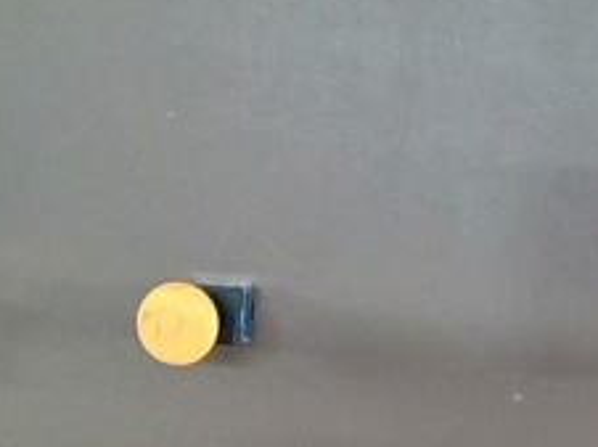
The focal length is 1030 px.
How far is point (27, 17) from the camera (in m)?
0.54
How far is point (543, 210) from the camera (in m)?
0.54
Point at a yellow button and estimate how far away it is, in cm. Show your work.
Position in the image: (175, 318)
Endpoints: (136, 322), (218, 322)
Apparent span = 218 - 136 = 82 px
Real span ≈ 3.9 cm
Depth = focal length × real span / apparent span = 1030 × 3.9 / 82 = 49.0 cm
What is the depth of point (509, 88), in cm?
53.7
